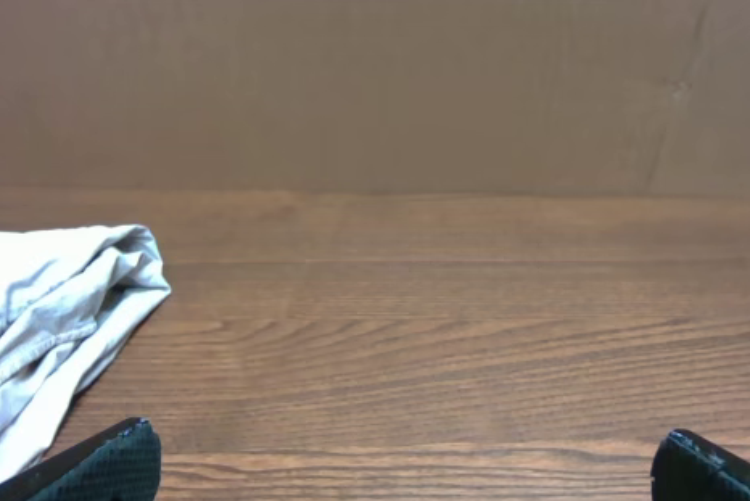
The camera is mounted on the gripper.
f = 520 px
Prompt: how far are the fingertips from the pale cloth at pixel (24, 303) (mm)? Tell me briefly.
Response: Close to 314 millimeters.

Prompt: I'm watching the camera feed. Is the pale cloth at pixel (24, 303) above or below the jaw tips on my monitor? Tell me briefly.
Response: In the shot, the pale cloth at pixel (24, 303) is above the jaw tips.

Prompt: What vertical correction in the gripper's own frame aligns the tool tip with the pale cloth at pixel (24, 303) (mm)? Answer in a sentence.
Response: Shift 85 millimeters down.

